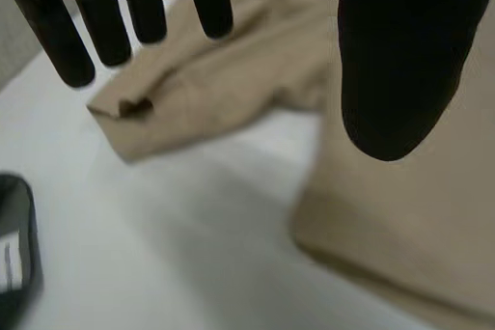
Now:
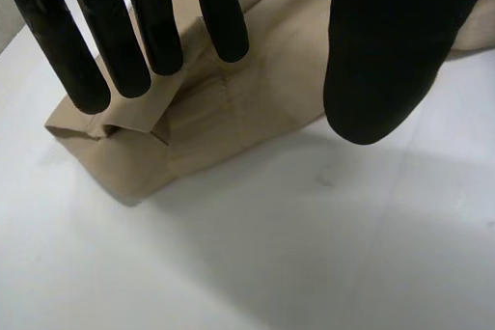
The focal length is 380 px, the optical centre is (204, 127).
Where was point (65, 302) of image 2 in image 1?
[85, 213]
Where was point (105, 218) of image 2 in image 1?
[114, 171]
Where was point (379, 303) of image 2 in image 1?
[231, 222]
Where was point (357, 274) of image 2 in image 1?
[227, 209]
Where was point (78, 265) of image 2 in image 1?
[95, 195]
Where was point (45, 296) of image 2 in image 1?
[74, 209]
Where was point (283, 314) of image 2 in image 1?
[191, 223]
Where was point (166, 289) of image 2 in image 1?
[140, 210]
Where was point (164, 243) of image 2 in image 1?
[143, 187]
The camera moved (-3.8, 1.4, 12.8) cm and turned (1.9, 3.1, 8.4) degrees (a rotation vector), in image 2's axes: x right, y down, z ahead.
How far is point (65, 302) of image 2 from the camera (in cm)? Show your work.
In image 1: (85, 213)
Lens distortion: small
Without the rotation = (85, 213) rotated by (-1.9, -3.1, -8.4) degrees = (76, 246)
Parallax in y = 246 - 302 = -56 px
Pixels from centre = 246 - 127 = 119 px
Depth = (focal length * move down - pixels from centre * move ahead) / parallax = (380 * 1.4 - 119 * 12.8) / (-56) = (532 - 1523.2) / (-56) = -991.2 / (-56) = 17.7 cm
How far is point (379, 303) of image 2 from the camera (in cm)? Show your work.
In image 1: (231, 222)
Lens distortion: small
Without the rotation = (231, 222) rotated by (-1.9, -3.1, -8.4) degrees = (225, 232)
Parallax in x = 225 - 379 = -154 px
Pixels from centre = 225 - 204 = 21 px
Depth = (focal length * move right - pixels from centre * move ahead) / parallax = (380 * (-3.8) - 21 * 12.8) / (-154) = (-1444 - 268.8) / (-154) = -1712.8 / (-154) = 11.1 cm
